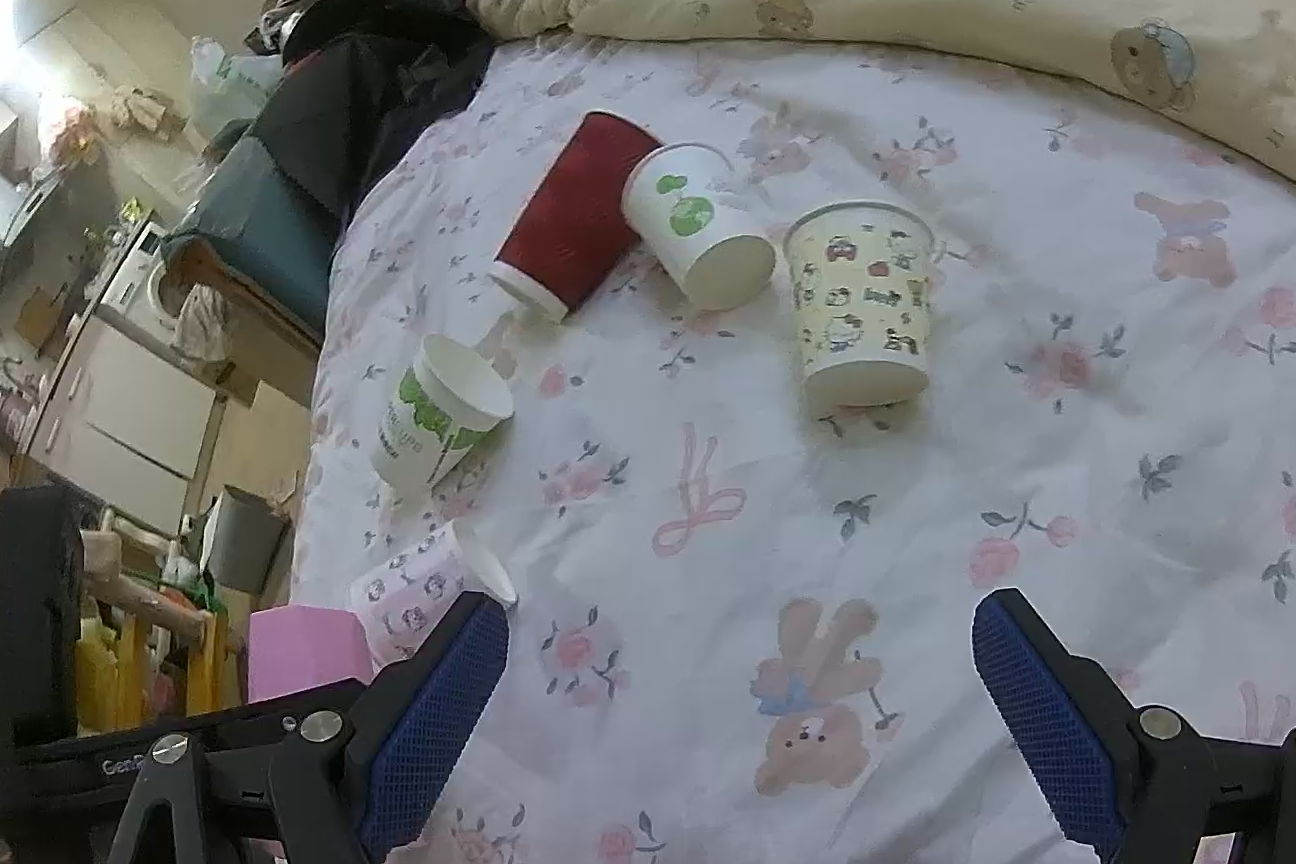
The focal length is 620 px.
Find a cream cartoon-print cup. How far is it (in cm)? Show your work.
Position in the image: (855, 256)
Opposite edges: (854, 200), (874, 404)
Span in the image = sqrt((874 - 854)^2 + (404 - 200)^2) = 205 px
Real span: about 8.7 cm
Distance = focal length * real span / span in the image = 620 * 8.7 / 205 = 26.3 cm
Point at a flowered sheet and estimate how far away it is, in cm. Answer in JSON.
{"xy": [1261, 454], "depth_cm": 17.5}
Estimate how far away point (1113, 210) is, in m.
0.250
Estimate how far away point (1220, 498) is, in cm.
17.9
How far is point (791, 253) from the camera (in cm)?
26.6
